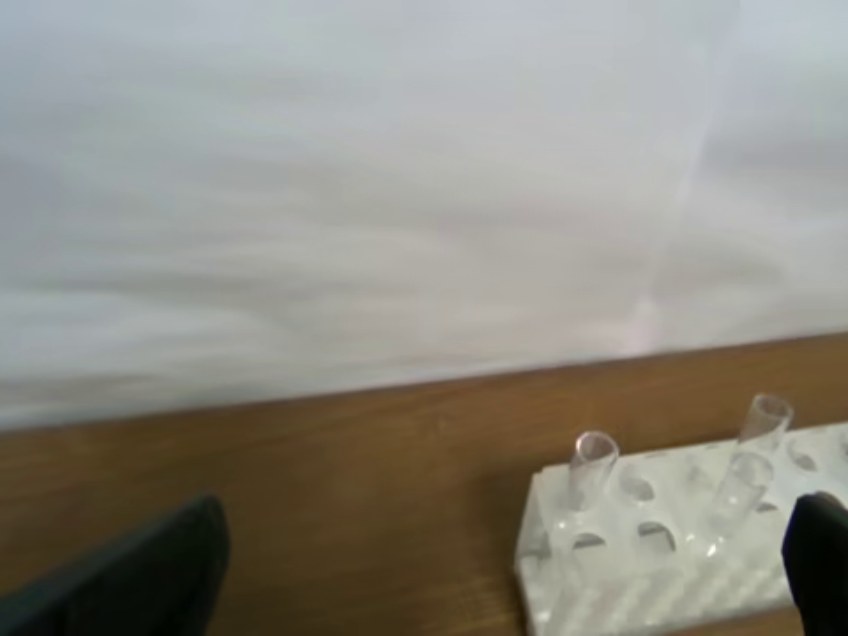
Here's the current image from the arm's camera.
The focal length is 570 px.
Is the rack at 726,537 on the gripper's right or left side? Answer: right
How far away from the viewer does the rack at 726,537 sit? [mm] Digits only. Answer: 250
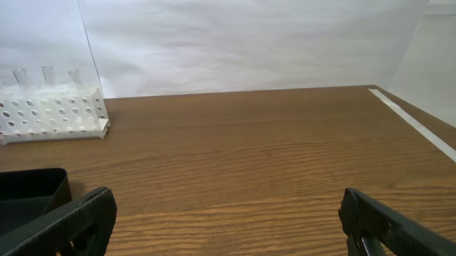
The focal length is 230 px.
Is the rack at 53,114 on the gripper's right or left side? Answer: left
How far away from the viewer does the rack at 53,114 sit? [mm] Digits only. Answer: 411
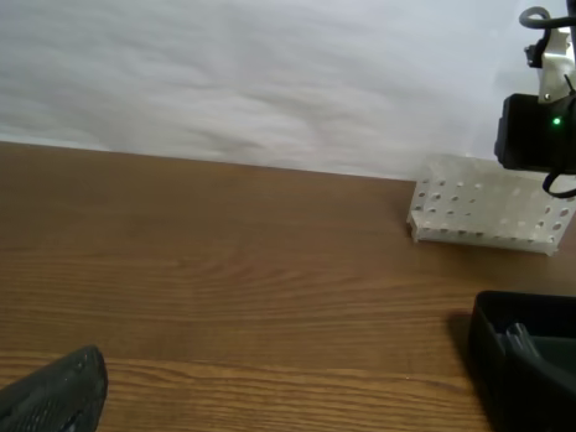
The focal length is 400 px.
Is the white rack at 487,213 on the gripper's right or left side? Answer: right
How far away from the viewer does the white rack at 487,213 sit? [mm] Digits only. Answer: 468
